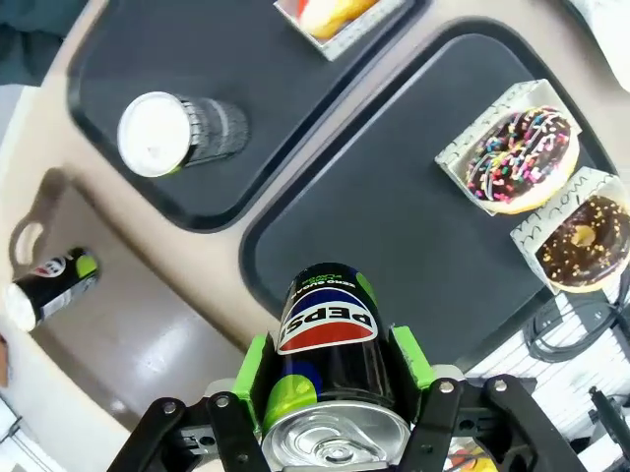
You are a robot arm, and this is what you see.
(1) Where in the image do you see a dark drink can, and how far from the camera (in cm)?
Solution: (327, 339), 12.7 cm
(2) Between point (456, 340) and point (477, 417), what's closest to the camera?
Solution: point (477, 417)
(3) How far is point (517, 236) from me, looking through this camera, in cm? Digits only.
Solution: 28.7
